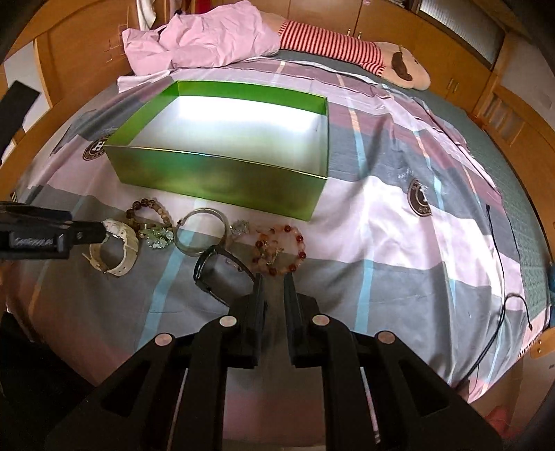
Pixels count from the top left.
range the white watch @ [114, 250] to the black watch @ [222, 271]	0.135 meters
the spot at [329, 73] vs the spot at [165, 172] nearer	the spot at [165, 172]
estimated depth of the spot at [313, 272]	0.213 meters
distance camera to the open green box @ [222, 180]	0.214 meters
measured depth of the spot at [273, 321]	0.184 meters
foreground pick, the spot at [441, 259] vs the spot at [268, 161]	the spot at [441, 259]
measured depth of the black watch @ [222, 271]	0.204 meters
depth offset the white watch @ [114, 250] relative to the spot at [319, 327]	0.125 meters
